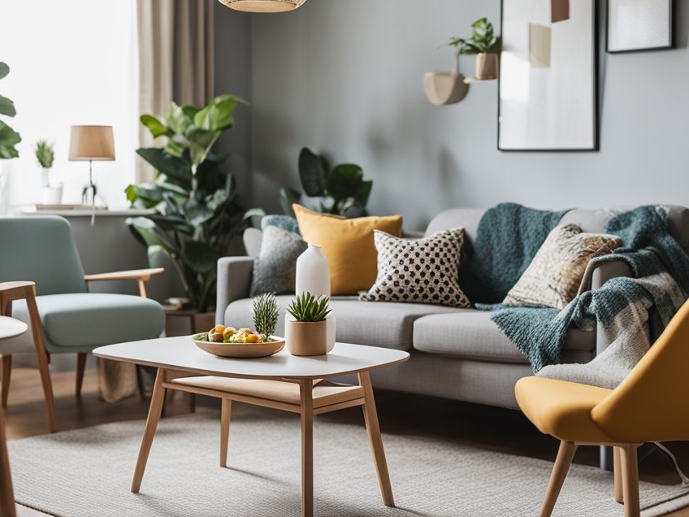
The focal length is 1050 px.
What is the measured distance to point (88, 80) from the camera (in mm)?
5864

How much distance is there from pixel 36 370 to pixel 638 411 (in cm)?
385

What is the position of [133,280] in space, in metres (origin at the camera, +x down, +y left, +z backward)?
(0.13, 1.21, -5.99)

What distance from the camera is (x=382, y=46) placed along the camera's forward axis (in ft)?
18.4

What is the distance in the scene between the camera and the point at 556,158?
4.89m

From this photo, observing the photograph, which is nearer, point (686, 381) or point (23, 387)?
point (686, 381)

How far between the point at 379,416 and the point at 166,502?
5.32 ft

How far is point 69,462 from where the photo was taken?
3.69 meters

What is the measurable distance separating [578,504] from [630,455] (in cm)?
70

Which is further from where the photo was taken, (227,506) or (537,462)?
(537,462)

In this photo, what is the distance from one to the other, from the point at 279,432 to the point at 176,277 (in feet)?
7.16

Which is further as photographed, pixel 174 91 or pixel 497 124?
pixel 174 91

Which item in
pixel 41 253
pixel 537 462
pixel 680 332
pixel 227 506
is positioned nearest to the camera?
pixel 680 332

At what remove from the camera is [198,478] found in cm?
350

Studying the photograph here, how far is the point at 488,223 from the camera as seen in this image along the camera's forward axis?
15.4ft

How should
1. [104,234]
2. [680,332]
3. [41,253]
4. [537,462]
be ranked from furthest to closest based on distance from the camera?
1. [104,234]
2. [41,253]
3. [537,462]
4. [680,332]

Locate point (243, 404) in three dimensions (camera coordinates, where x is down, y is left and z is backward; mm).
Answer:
(672, 466, -4827)

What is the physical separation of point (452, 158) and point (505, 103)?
0.42m

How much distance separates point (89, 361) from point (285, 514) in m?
2.88

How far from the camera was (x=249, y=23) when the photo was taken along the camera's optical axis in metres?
6.43

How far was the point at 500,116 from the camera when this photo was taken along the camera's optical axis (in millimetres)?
5065

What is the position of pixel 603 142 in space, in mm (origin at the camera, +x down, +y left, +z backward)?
(-515, -1148, -4714)

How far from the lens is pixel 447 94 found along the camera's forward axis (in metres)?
5.15
